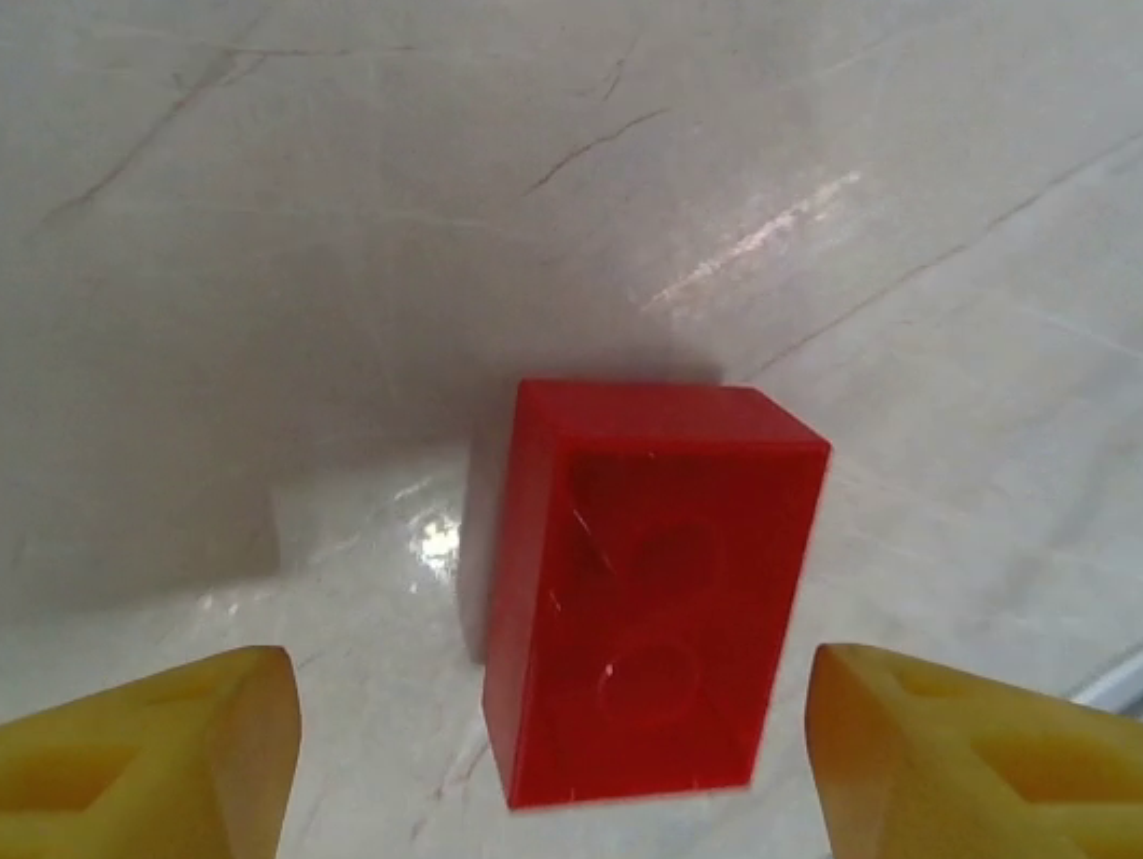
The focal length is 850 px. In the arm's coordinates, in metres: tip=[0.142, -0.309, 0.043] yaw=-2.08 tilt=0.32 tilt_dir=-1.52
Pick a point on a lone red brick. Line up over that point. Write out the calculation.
Lone red brick: at (645, 590)
Spot straight below the gripper: (544, 676)
Gap right in the picture ~ 0.012 m
Gap up in the picture ~ 0.009 m
Picture right, in the arm's axes = (cos(yaw), sin(yaw)) = (cos(-2.08), sin(-2.08)) = (-0.487, -0.873)
Picture up, in the arm's axes = (-sin(yaw), cos(yaw)) = (0.873, -0.487)
Move = gap right * picture right + gap up * picture up = 0.012 * (-0.487, -0.873) + 0.009 * (0.873, -0.487) = (0.002, -0.015) m
Goal = tip + move = (0.142, -0.309) + (0.002, -0.015) = (0.144, -0.324) m
Length of the move = sqrt(0.002**2 + (-0.015)**2) = 0.015 m
Lined up already (within 0.02 m)? 0.015 < 0.02, so yes
